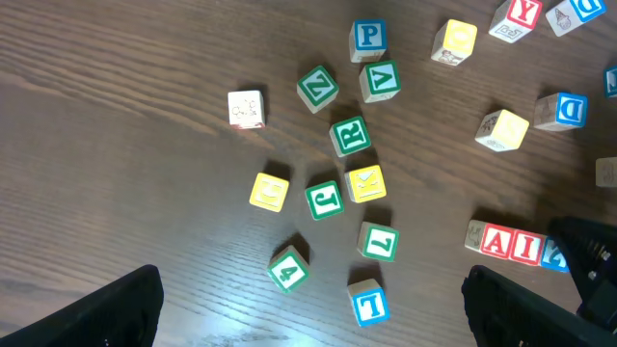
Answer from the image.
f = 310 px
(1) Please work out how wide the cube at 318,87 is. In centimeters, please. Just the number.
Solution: 3.4
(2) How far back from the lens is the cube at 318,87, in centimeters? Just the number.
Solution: 29.3
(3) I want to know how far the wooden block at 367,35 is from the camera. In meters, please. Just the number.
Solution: 0.296
